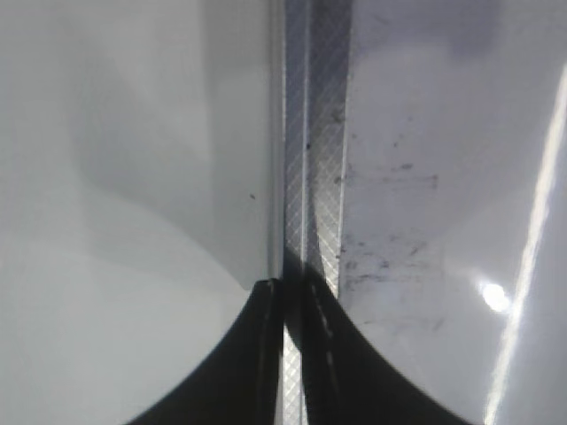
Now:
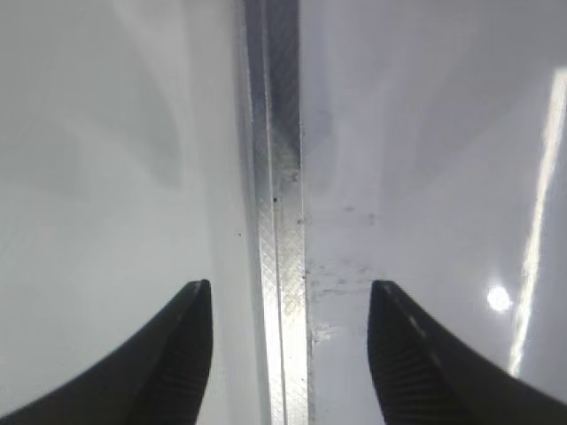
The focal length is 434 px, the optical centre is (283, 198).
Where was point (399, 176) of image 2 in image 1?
[475, 124]
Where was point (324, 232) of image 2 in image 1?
[369, 196]
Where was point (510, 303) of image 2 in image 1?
out of view
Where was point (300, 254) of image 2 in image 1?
[336, 225]
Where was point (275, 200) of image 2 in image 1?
[309, 147]
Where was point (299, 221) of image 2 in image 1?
[337, 179]
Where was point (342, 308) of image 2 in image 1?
[382, 300]
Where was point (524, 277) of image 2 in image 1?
out of view
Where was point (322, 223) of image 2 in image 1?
[367, 184]
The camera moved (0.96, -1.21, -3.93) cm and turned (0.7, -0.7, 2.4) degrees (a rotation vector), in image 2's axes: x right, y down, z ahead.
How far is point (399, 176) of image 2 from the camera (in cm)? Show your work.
Same point in image 1: (475, 124)
Lens distortion: small
Without the rotation = (475, 124) rotated by (-0.7, 0.7, -2.4) degrees = (478, 121)
Parallax in x = 478 − 399 = 79 px
Pixels from centre = 478 − 283 = 195 px
Depth = (focal length × move right − pixels from centre × move ahead) ÷ parallax = (434 × 0.96 − 195 × (-3.93)) ÷ 79 = (416.64 − (-766.35)) ÷ 79 = 1182.99 ÷ 79 = 15.0 cm
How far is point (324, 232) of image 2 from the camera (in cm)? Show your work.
Same point in image 1: (369, 196)
Lens distortion: small
Without the rotation = (369, 196) rotated by (-0.7, 0.7, -2.4) degrees = (374, 198)
Parallax in x = 374 − 324 = 50 px
Pixels from centre = 374 − 283 = 91 px
Depth = (focal length × move right − pixels from centre × move ahead) ÷ parallax = (434 × 0.96 − 91 × (-3.93)) ÷ 50 = (416.64 − (-357.63)) ÷ 50 = 774.27 ÷ 50 = 15.5 cm
